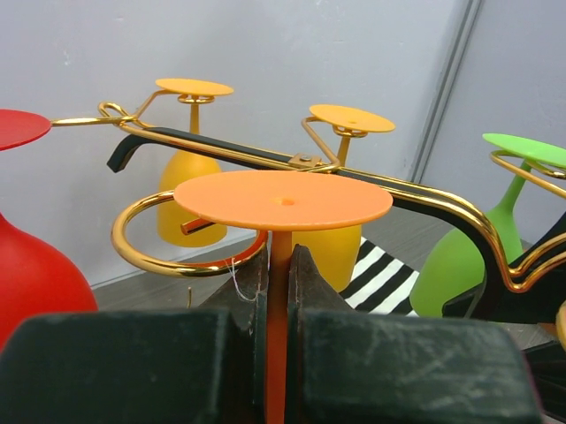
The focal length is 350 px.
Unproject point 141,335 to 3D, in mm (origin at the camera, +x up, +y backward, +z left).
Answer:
(-11, -32, 13)

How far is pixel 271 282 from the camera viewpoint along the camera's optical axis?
111mm

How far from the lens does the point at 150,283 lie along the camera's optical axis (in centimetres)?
49.9

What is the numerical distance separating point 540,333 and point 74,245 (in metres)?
0.667

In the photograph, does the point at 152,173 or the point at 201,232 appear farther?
the point at 152,173

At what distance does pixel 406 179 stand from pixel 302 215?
2.965 feet

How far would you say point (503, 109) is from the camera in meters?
0.747

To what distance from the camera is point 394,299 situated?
51.4cm

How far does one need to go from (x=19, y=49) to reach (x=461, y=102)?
837mm

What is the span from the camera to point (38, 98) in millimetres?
367

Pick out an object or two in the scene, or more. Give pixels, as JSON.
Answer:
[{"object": "wine glass", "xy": [283, 199]}]

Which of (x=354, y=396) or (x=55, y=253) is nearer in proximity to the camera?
(x=354, y=396)

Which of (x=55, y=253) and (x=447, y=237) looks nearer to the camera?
(x=55, y=253)

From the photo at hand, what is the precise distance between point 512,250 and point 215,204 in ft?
0.904

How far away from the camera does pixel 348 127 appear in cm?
27.8

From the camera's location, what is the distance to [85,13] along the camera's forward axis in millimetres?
360

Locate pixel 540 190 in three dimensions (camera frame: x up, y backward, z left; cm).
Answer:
(4.9, -72.6, -54.6)

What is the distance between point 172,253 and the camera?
1.837 feet
